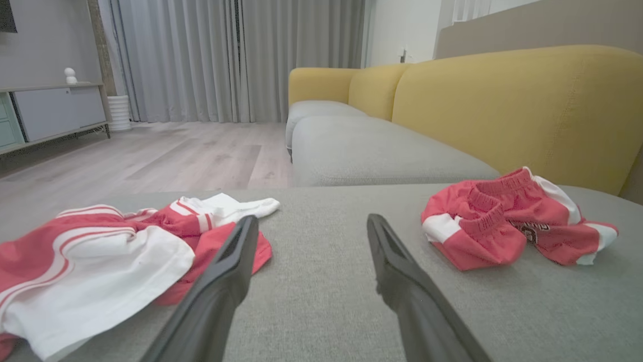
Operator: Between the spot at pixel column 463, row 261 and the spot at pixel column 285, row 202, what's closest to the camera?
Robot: the spot at pixel column 463, row 261
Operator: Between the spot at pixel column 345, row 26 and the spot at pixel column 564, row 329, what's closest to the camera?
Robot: the spot at pixel column 564, row 329
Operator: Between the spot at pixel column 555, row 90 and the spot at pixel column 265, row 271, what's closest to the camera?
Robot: the spot at pixel column 265, row 271
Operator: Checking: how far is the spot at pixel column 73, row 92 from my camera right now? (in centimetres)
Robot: 205.8 centimetres
